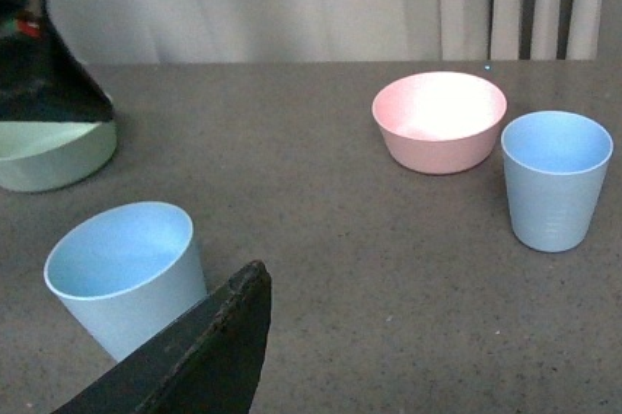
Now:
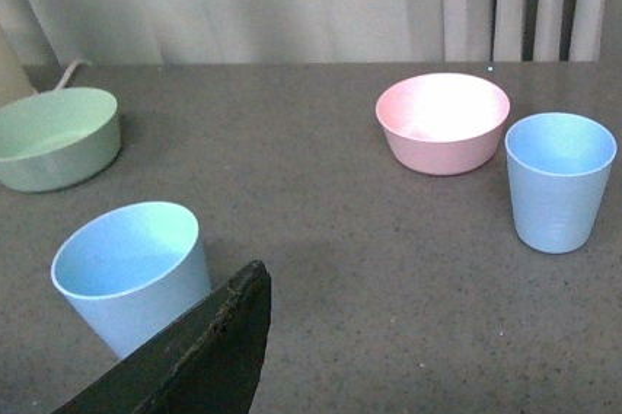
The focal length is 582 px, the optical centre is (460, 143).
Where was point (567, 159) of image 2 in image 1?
[563, 157]
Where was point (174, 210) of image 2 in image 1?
[169, 210]
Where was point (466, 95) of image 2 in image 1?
[463, 93]
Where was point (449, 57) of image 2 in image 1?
[446, 56]
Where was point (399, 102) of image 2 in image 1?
[396, 101]
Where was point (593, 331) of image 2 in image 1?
[590, 330]
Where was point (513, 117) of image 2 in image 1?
[510, 115]
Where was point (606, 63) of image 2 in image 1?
[604, 61]
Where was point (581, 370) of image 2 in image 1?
[578, 369]
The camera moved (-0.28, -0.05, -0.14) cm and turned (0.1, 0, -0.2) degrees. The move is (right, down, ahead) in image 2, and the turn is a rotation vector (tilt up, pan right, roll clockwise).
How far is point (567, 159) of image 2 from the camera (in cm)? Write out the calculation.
In image 1: (563, 157)
Lens distortion: small
With the camera's turn undone = (563, 157) rotated by (-0.1, 0, 0.2) degrees = (563, 158)
Parallax in x = 563 − 567 = -4 px, too small to triangulate
Depth by eye ≈ 43.9 cm
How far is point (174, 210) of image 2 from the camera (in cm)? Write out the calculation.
In image 1: (169, 210)
Lens distortion: small
With the camera's turn undone = (169, 210) rotated by (-0.1, 0, 0.2) degrees = (169, 210)
Parallax in x = 169 − 174 = -5 px, too small to triangulate
Depth by eye ≈ 35.3 cm
